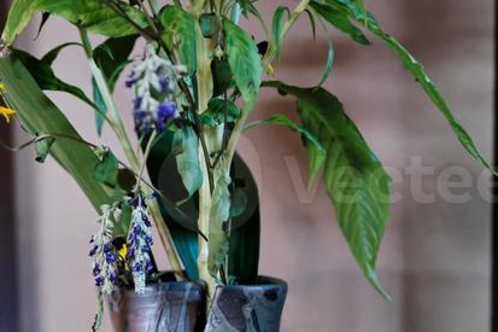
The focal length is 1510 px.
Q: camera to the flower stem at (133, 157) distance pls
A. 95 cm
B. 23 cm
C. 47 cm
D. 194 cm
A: A.
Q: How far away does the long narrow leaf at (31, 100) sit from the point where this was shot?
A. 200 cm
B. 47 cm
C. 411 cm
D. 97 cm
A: D.
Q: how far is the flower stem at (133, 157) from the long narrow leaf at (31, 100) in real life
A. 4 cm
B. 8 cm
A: B.
